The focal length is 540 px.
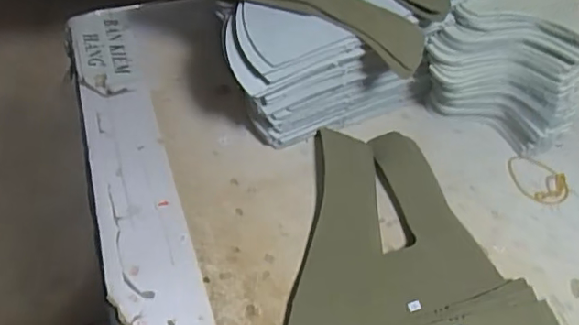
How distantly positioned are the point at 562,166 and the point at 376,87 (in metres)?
0.169

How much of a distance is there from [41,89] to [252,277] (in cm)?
158.8

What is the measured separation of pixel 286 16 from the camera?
1.198 feet

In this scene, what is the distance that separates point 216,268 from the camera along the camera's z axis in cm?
35.9

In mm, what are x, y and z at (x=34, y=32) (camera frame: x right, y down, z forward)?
(-872, -446, 1842)

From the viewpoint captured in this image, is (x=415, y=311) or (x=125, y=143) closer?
(x=415, y=311)

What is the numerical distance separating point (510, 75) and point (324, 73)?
15.0cm

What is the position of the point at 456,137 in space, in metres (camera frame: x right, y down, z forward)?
(0.143, -0.021, 0.461)

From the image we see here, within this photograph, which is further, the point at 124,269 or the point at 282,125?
the point at 282,125

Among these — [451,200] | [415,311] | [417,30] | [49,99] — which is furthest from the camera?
[49,99]

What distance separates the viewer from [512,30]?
0.397 metres

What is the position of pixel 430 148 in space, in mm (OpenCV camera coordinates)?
(116, -12, 447)

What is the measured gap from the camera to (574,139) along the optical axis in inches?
18.44

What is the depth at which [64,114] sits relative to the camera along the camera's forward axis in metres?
1.704

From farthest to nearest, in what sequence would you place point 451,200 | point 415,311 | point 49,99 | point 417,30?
point 49,99, point 451,200, point 417,30, point 415,311

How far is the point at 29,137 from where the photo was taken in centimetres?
169.6

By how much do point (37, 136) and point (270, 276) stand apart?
1.548 meters

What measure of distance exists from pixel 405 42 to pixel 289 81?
0.085m

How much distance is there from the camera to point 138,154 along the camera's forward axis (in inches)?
16.61

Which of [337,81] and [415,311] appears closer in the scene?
[415,311]

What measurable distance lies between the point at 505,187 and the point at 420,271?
4.74 inches

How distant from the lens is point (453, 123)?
471 mm

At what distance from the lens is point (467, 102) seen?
44.9cm
